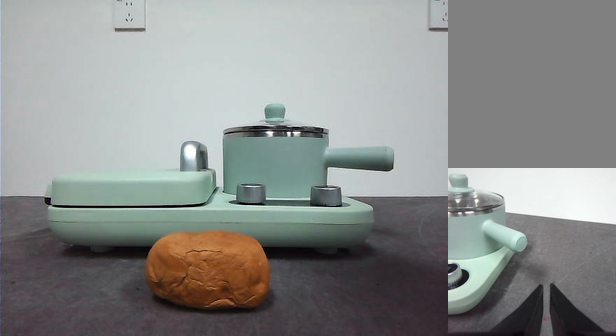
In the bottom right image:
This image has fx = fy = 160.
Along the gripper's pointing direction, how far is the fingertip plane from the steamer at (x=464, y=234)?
6.1 inches.

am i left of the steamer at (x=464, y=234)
No.

